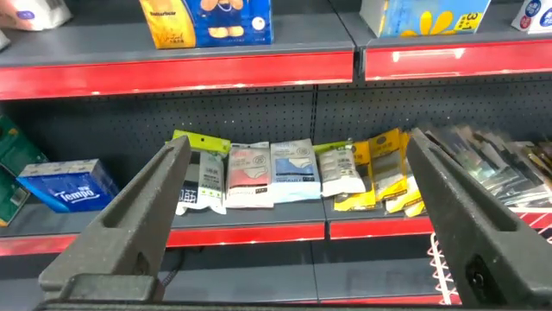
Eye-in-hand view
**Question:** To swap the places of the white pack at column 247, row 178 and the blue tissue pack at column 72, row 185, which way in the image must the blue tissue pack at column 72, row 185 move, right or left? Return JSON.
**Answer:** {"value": "right"}

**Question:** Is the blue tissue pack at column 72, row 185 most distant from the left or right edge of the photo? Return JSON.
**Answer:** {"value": "right"}

